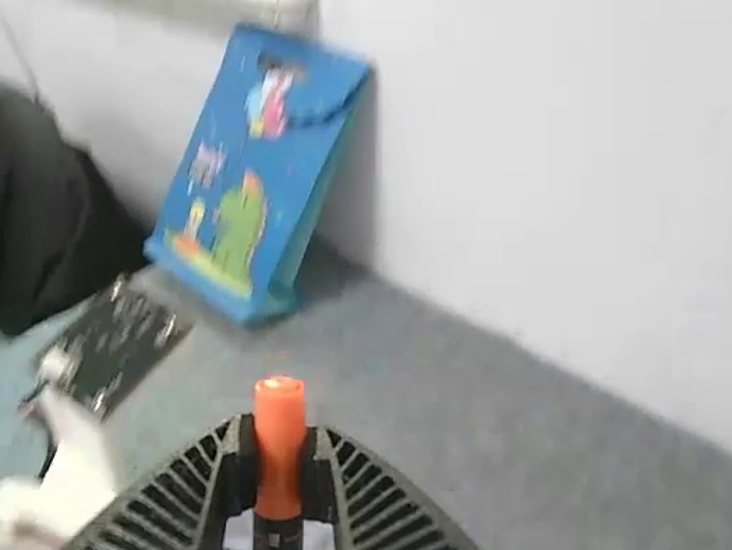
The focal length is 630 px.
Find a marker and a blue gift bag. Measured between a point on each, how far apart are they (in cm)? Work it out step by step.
Marker: pixel (276, 418), depth ≈ 12.0 cm
Blue gift bag: pixel (261, 182), depth ≈ 63.9 cm
Offset across the image ≈ 18.1 cm
Depth offset = 63.9 - 12.0 = 51.9 cm
Distance = sqrt(offset across the image^2 + depth offset^2) = sqrt(18.1^2 + 51.9^2) = 55.0 cm
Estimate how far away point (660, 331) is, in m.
0.503
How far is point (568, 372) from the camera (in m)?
0.580
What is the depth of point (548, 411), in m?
0.545
